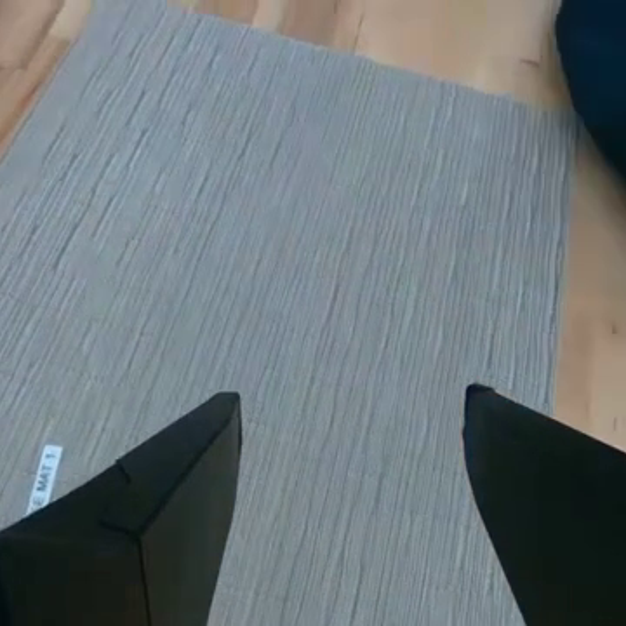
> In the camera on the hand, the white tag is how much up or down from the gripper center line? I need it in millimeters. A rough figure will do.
111 millimeters down
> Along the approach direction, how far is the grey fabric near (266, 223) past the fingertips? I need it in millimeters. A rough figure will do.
About 254 millimeters
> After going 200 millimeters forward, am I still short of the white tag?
No
